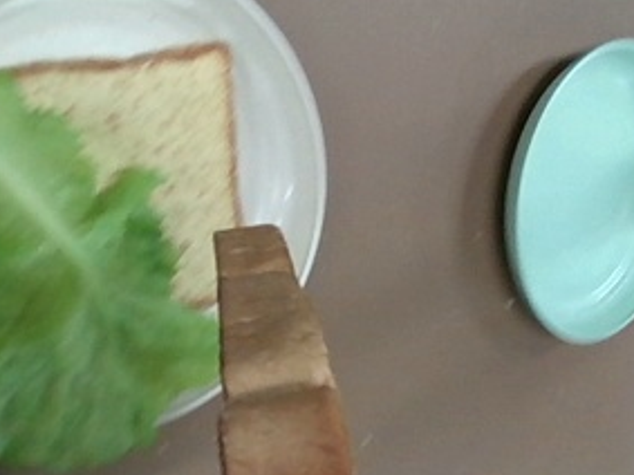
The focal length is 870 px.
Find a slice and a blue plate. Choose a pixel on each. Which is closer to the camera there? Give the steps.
Slice: at (157, 110), depth ≈ 36.3 cm
Blue plate: at (605, 162), depth ≈ 60.5 cm
Depths: 36.3 < 60.5
Answer: slice
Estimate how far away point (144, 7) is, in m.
0.363
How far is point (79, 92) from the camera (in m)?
0.340
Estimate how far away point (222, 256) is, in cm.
19.9
